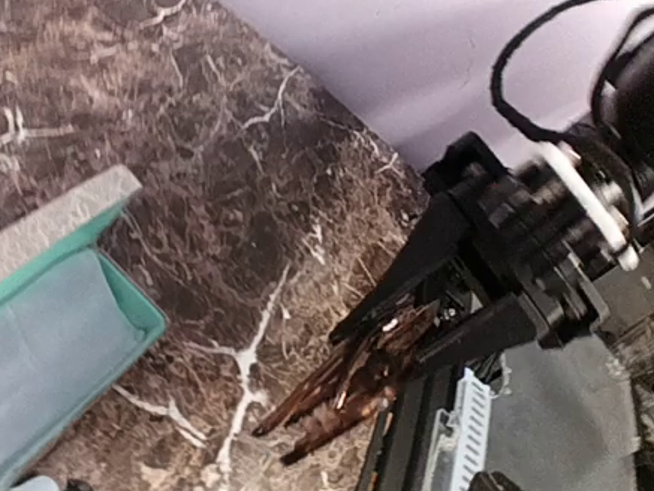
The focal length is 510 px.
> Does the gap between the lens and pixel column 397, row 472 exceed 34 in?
no
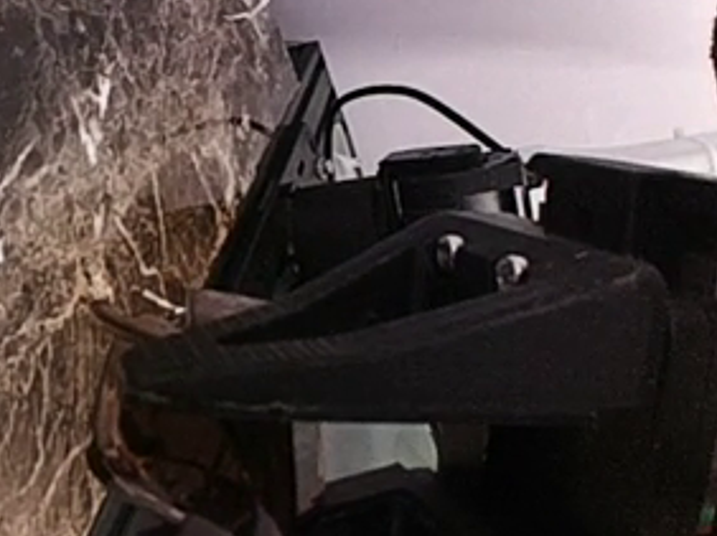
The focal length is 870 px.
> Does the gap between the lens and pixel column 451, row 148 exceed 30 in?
no
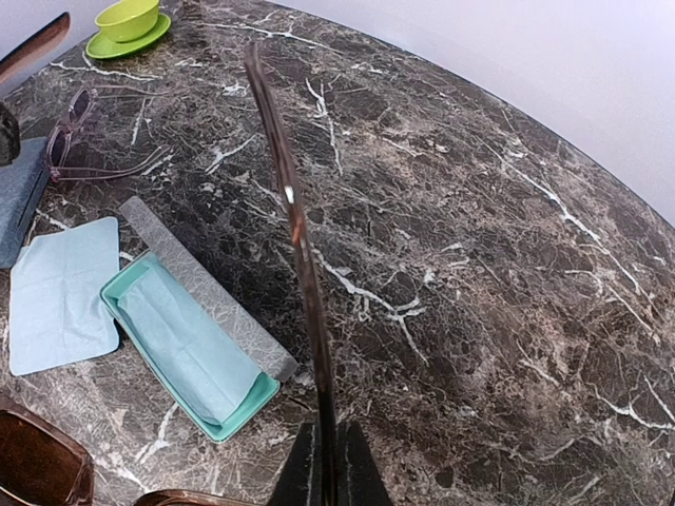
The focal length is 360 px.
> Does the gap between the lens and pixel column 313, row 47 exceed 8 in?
yes
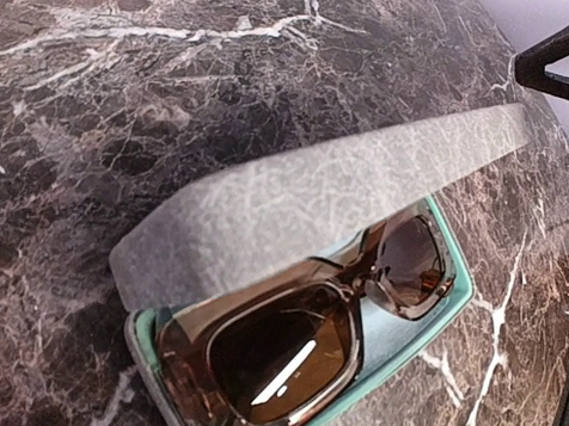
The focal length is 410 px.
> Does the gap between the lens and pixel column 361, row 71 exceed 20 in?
no
